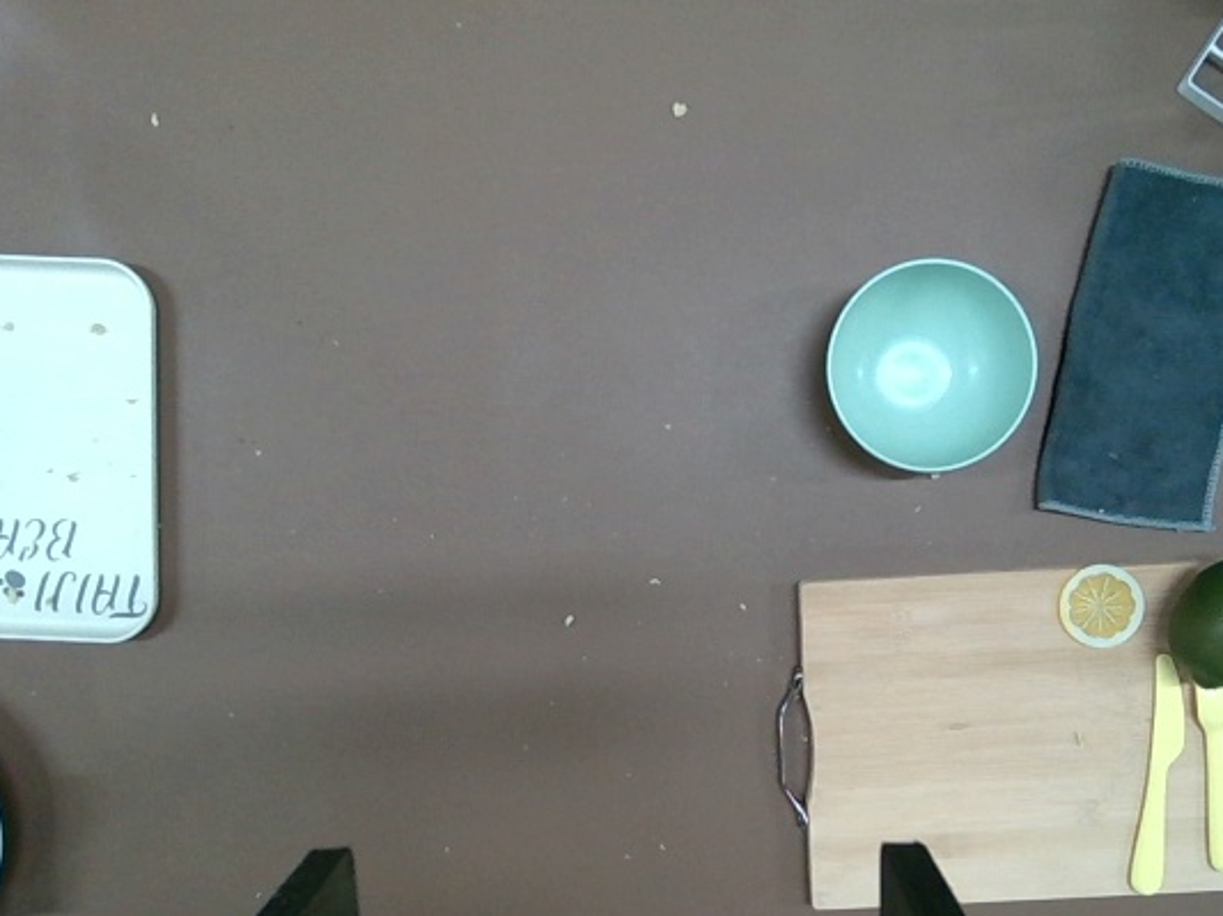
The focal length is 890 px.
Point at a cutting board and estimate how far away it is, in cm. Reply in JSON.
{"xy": [983, 738], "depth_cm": 61.8}
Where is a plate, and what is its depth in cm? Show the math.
Pixel: (49, 510)
Edges: (49, 258), (49, 639)
Size in pixels = 639 - 258 = 381 px
Physical size ≈ 26.7 cm
Depth = focal length × physical size / size in pixels = 890 × 26.7 / 381 = 62.4 cm
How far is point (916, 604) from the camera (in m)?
0.61
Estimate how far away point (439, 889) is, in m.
0.65
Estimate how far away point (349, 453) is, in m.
0.62
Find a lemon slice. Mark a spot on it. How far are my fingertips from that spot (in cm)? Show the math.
Where the fingertips would meet: at (621, 859), depth ≈ 16.4 cm
Lemon slice: at (1100, 607), depth ≈ 60.8 cm
Ahead = object depth - fingertip depth = 60.8 - 16.4 = 44.4 cm
Right of the fingertips ≈ 30.0 cm
Down from the fingertips ≈ -1.1 cm
Distance = √(ahead² + right² + down²) = √(44.4² + 30.0² + (-1.1)²) = 53.6 cm
